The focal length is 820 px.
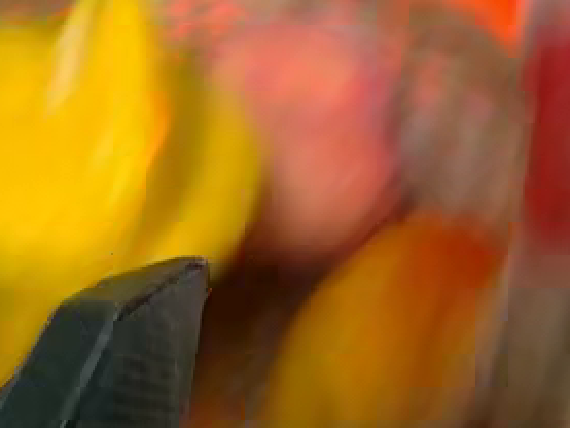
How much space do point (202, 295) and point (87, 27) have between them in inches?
2.93

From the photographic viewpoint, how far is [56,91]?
0.517 feet

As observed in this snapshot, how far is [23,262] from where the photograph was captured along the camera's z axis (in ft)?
0.481

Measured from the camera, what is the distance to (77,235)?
0.147m

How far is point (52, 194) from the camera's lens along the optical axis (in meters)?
0.149

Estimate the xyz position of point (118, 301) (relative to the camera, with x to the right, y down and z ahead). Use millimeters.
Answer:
(-15, 8, 78)

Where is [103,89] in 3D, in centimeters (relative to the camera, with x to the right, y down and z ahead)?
(-3.3, -2.3, 15.4)

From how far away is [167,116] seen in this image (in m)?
0.152

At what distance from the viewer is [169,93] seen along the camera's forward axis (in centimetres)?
15.5

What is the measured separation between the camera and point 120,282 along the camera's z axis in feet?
0.284

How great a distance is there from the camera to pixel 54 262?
0.146m

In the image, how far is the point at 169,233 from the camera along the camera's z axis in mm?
151

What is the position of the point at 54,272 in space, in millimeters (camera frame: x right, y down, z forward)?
(-40, 10, 146)
